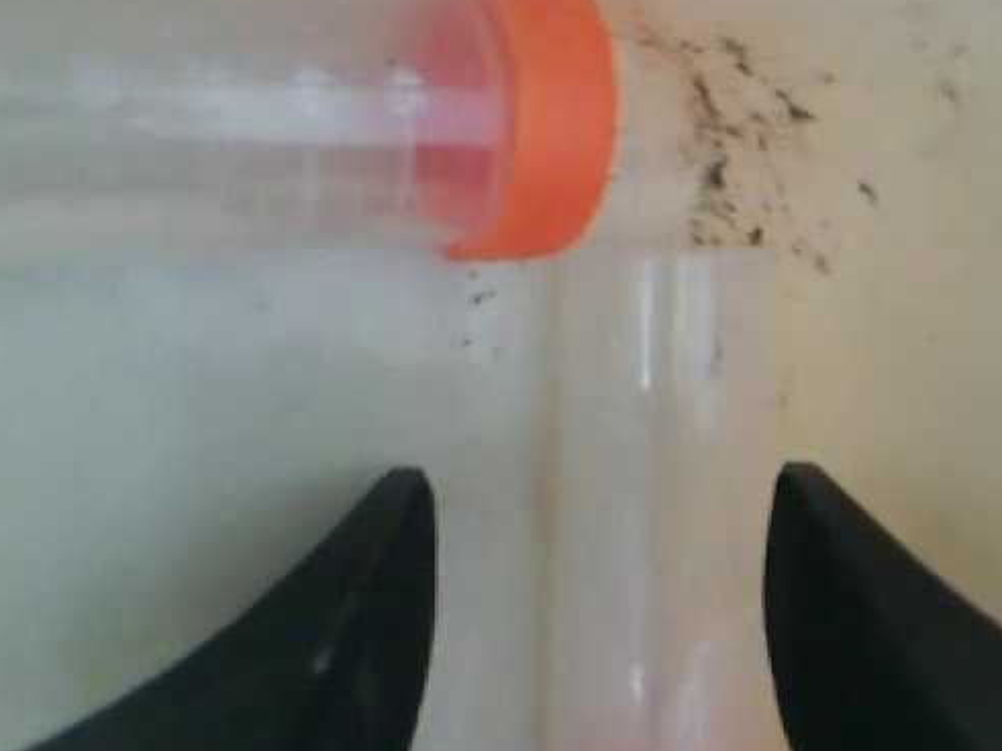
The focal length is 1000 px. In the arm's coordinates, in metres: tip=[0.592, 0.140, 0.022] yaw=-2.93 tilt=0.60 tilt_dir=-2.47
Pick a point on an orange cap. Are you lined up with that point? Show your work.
Orange cap: pixel (560, 74)
Spot straight below the gripper: (544, 501)
Offset right in the picture ≈ -0.009 m
Offset up in the picture ≈ 0.053 m
Picture right, in the arm's axes = (cos(yaw), sin(yaw)) = (cos(-2.93), sin(-2.93)) = (-0.978, -0.210)
Picture up, in the arm's axes = (-sin(yaw), cos(yaw)) = (0.210, -0.978)
Move = offset right × picture right + offset up × picture up = -0.009 × (-0.978, -0.210) + 0.053 × (0.210, -0.978) = (0.020, -0.050) m
Target = tip + move = (0.592, 0.140) + (0.020, -0.050) = (0.612, 0.090) m
Length of the move = √(0.020² + (-0.050)²) = 0.054 m
Lined up (within 0.02 m)? 0.054 ≥ 0.02, so no
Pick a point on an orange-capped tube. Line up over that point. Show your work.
Orange-capped tube: pixel (152, 101)
Spot straight below the gripper: (544, 501)
Offset right in the picture ≈ -0.048 m
Offset up in the picture ≈ 0.049 m
Picture right, in the arm's axes = (cos(yaw), sin(yaw)) = (cos(-2.93), sin(-2.93)) = (-0.978, -0.210)
Picture up, in the arm's axes = (-sin(yaw), cos(yaw)) = (0.210, -0.978)
Move = offset right × picture right + offset up × picture up = -0.048 × (-0.978, -0.210) + 0.049 × (0.210, -0.978) = (0.057, -0.038) m
Target = tip + move = (0.592, 0.140) + (0.057, -0.038) = (0.649, 0.102) m
Length of the move = √(0.057² + (-0.038)²) = 0.069 m
Lined up before moving (within 0.02 m)? 0.069 ≥ 0.02, so no
